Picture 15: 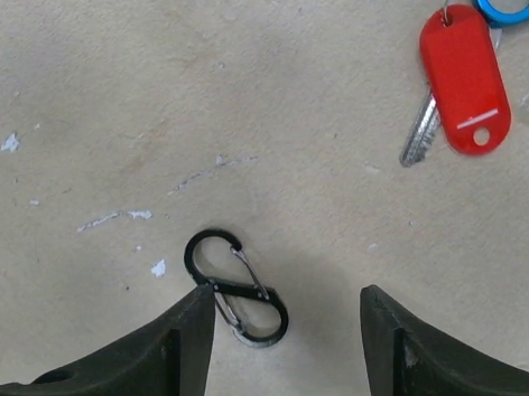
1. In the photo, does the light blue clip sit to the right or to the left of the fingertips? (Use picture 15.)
Right.
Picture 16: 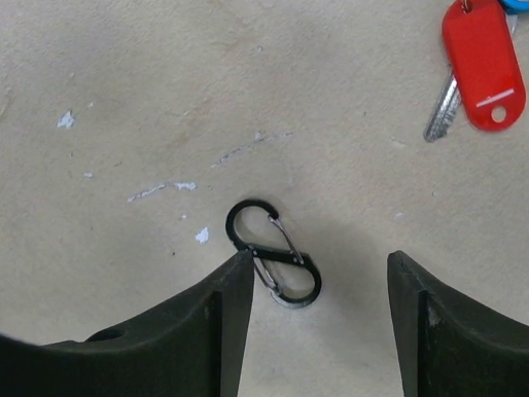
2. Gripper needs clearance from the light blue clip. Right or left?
Left.
